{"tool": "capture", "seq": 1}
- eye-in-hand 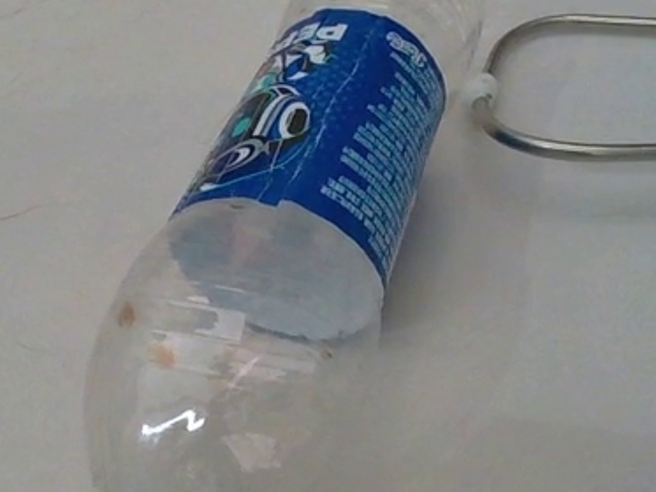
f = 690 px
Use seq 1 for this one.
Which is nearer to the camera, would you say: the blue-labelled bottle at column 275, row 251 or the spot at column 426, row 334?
blue-labelled bottle at column 275, row 251
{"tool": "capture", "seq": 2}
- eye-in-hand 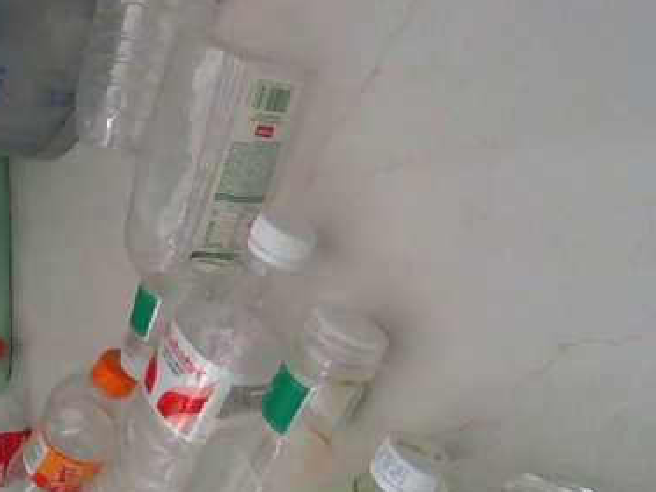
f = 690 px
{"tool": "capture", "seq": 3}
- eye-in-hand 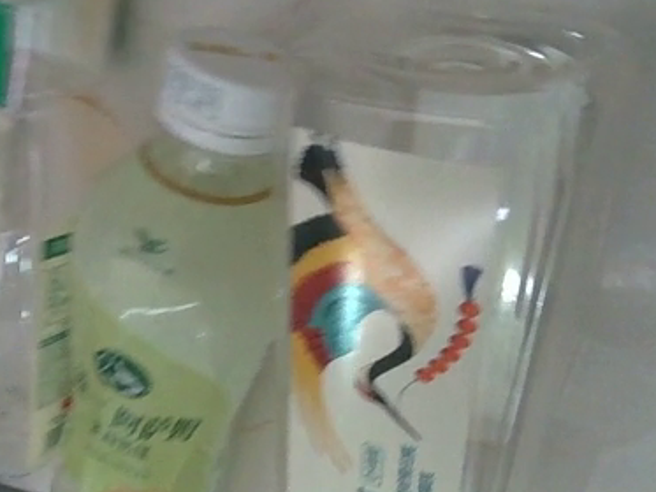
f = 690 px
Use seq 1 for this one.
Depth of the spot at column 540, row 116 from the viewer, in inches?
9.9
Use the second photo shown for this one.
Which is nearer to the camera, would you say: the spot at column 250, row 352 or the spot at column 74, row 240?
spot at column 250, row 352
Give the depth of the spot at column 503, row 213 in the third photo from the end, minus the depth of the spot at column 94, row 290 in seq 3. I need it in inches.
2.1
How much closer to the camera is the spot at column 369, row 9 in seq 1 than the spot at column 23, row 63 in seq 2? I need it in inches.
10.8
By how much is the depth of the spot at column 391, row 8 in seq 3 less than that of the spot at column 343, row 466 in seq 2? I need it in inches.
7.1
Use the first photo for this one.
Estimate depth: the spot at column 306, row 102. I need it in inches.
7.0
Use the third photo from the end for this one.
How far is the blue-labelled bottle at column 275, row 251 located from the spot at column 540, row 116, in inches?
5.4
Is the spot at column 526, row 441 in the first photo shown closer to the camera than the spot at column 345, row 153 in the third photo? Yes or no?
No
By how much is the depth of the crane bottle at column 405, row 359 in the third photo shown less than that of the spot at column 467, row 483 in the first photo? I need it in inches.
1.4
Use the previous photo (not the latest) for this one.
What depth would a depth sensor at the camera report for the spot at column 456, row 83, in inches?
12.7
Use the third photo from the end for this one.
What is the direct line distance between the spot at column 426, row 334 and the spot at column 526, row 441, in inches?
1.6
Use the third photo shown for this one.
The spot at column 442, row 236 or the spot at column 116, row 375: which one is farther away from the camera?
spot at column 116, row 375
